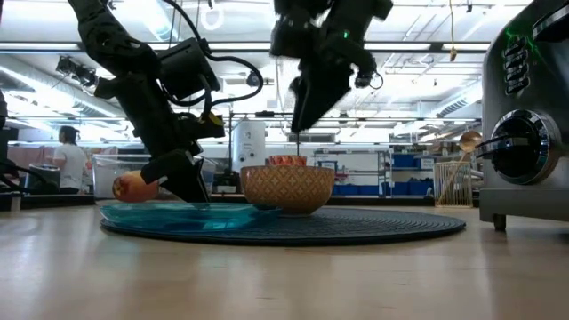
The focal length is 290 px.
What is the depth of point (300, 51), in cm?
38.3
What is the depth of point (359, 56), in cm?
29.9
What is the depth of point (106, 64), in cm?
37.2
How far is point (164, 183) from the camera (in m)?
0.369
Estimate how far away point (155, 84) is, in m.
0.389
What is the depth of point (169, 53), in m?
0.397
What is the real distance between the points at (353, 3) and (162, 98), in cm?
27.9
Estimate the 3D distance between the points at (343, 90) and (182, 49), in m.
0.228
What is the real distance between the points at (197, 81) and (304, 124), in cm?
15.6
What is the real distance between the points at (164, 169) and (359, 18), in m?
0.303
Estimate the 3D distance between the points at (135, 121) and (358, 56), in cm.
28.7
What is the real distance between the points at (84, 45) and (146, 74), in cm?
8.1
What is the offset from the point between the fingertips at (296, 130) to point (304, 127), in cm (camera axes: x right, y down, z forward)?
0.9, -0.1, -2.2
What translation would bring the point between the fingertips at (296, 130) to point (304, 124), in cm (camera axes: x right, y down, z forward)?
0.9, -0.5, -2.3
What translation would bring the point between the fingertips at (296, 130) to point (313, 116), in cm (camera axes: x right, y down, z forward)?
2.0, -1.5, -2.5
